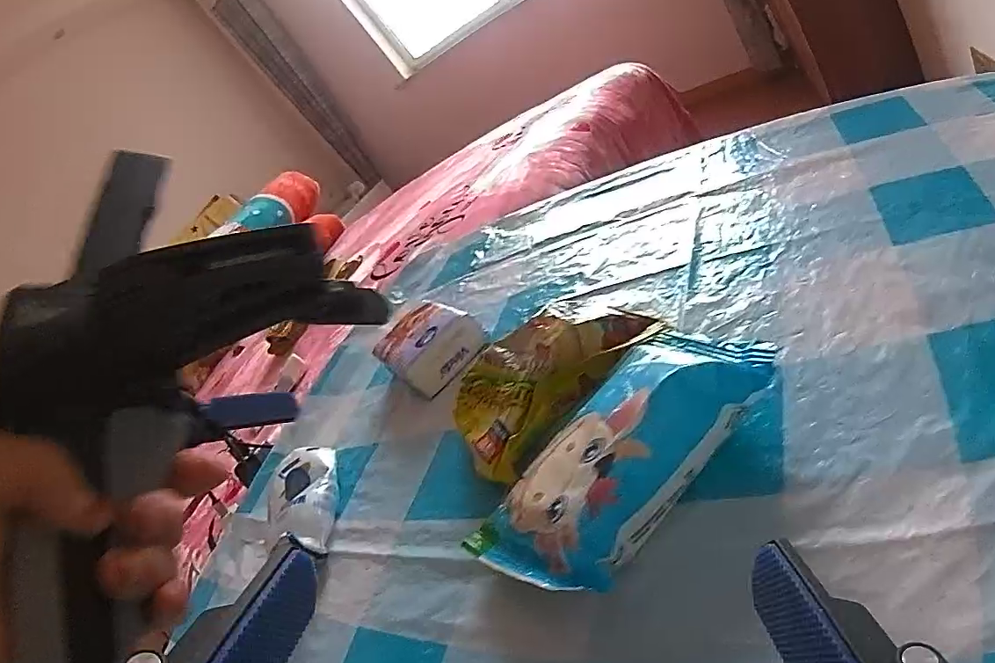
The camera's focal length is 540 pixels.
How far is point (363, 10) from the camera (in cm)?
231.1
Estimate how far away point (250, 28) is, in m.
2.276
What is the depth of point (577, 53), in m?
2.236
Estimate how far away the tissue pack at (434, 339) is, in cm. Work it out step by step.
Physical span: about 5.1 cm
Edge pixels: (399, 378), (460, 312)
Span in the image = sqrt((460 - 399)^2 + (378 - 312)^2) = 90 px
Distance from the camera = focal length * physical span / span in the image = 540 * 5.1 / 90 = 30.6 cm
